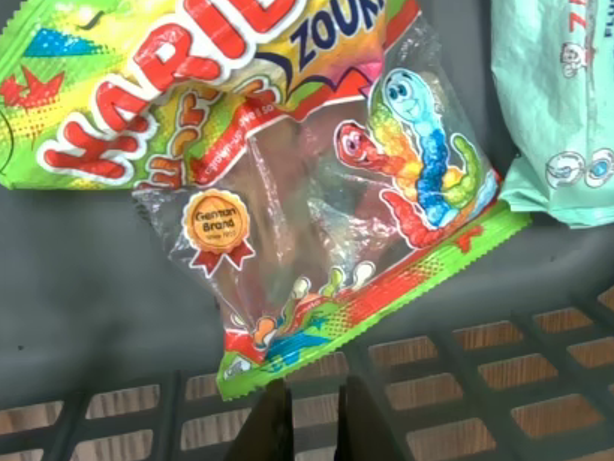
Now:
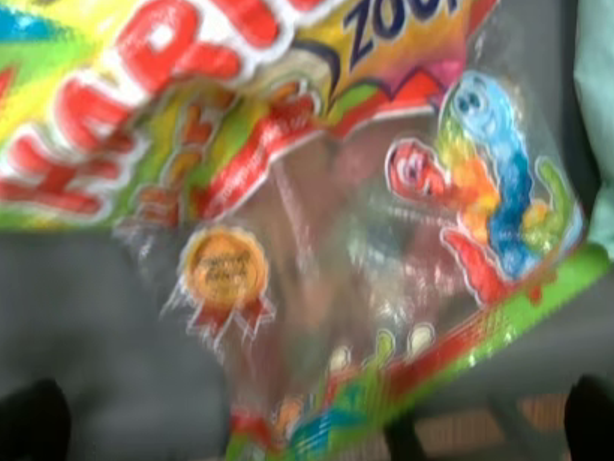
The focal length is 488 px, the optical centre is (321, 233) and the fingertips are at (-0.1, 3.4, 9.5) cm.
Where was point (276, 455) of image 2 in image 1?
[259, 366]
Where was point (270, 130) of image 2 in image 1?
[246, 115]
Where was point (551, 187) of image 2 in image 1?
[465, 156]
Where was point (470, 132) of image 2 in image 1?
[398, 114]
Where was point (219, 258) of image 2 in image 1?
[212, 213]
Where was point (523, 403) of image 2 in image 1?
[457, 332]
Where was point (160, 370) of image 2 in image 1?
[169, 306]
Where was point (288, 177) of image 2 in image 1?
[260, 149]
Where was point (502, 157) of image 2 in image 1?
[423, 133]
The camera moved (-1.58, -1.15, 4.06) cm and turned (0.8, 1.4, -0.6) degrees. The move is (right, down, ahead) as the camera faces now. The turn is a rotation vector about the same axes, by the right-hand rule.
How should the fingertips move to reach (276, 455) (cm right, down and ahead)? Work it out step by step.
In image 1: (259, 366)
Lens distortion: small
Without the rotation = (259, 366) rotated by (-0.8, -1.4, 0.6) degrees = (245, 373)
Parallax in y = 373 − 455 = -82 px
Pixels from centre = 373 − 233 = 140 px
Depth = (focal length × move down − pixels from centre × move ahead) ÷ parallax = (488 × (-1.15) − 140 × 4.06) ÷ (-82) = (-561.2 − 568.4) ÷ (-82) = -1129.6 ÷ (-82) = 13.8 cm
Right of the camera = (x − centre x) × depth ÷ focal length = (276 − 321) × 13.8 ÷ 488 = -1.3 cm
Down from the camera = (y − centre y) × depth ÷ focal length = (455 − 233) × 13.8 ÷ 488 = 6.3 cm
Offset = (right, down, depth) − fingertips = (-1.3, 6.3, 13.8) − (-0.1, 3.4, 9.5) = (-1.2, 2.9, 4.3) cm
Between the fingers? no
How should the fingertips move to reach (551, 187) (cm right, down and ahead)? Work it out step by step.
In image 1: (465, 156)
Lens distortion: small
Without the rotation = (465, 156) rotated by (-0.8, -1.4, 0.6) degrees = (453, 165)
Parallax in x = 453 − 551 = -98 px
Pixels from centre = 453 − 321 = 132 px
Depth = (focal length × move right − pixels from centre × move ahead) ÷ parallax = (488 × (-1.58) − 132 × 4.06) ÷ (-98) = (-771.04 − 535.92) ÷ (-98) = -1306.96 ÷ (-98) = 13.3 cm
Right of the camera = (x − centre x) × depth ÷ focal length = (551 − 321) × 13.3 ÷ 488 = 6.3 cm
Down from the camera = (y − centre y) × depth ÷ focal length = (187 − 233) × 13.3 ÷ 488 = -1.3 cm
Offset = (right, down, depth) − fingertips = (6.3, -1.3, 13.3) − (-0.1, 3.4, 9.5) = (6.4, -4.7, 3.8) cm
Between the fingers? no
